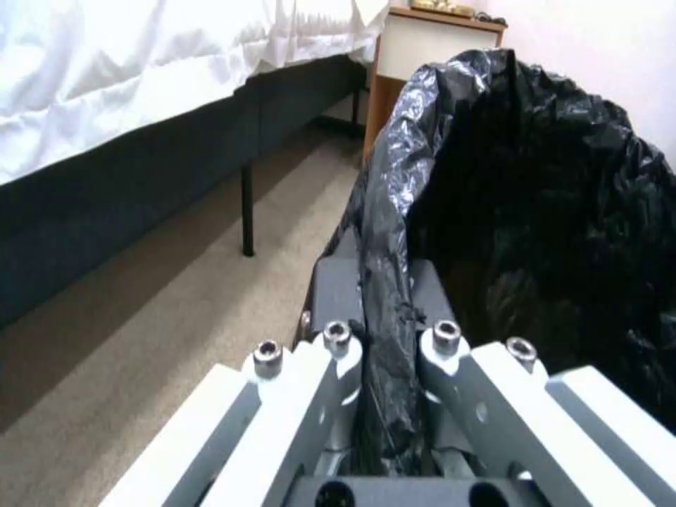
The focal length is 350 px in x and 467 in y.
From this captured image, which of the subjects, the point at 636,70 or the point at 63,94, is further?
the point at 636,70

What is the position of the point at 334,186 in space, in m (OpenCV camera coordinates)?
(-0.012, -0.170, 1.192)

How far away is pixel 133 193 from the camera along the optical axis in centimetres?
42.9

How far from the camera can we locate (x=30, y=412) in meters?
0.473

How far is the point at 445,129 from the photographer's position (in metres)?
0.150

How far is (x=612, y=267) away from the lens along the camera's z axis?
0.611 feet

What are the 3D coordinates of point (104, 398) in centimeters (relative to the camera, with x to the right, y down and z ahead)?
(-34.7, 16.4, 50.4)

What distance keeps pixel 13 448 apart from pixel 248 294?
38.6 centimetres

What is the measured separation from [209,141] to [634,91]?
60.67 inches

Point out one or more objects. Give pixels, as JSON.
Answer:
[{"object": "bag liner", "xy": [521, 212]}]

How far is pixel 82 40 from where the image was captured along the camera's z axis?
28.9 cm

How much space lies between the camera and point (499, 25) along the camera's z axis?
104.0 centimetres

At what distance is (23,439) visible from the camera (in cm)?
44.8

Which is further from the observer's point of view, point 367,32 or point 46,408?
point 367,32

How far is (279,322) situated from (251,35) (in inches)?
15.11

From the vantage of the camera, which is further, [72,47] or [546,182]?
[72,47]

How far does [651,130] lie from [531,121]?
62.50 inches

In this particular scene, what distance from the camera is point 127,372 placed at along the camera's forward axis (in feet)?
1.780
